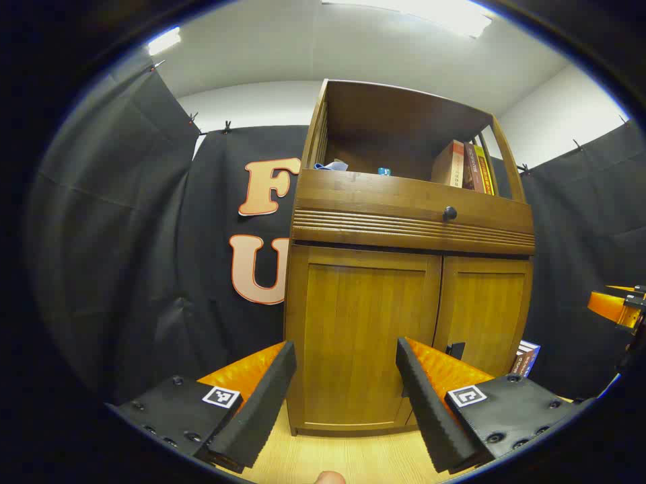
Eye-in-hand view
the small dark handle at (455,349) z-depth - 29.9 cm
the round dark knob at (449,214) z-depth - 34.9 cm
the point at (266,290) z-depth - 86.8 cm
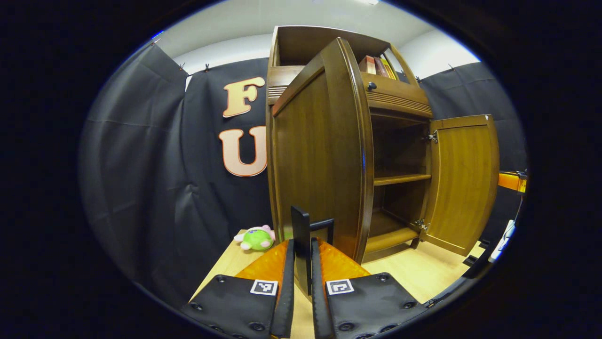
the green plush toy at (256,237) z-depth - 57.3 cm
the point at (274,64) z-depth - 38.2 cm
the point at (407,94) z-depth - 34.9 cm
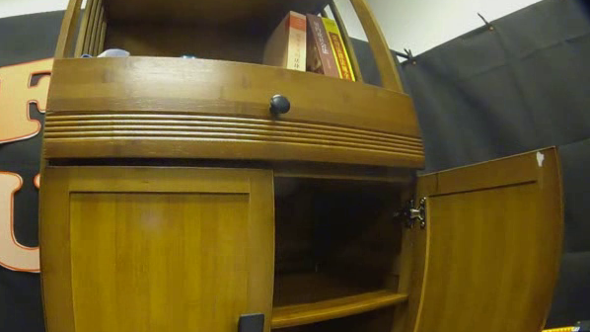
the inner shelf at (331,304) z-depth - 44.7 cm
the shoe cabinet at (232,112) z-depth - 38.5 cm
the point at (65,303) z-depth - 24.1 cm
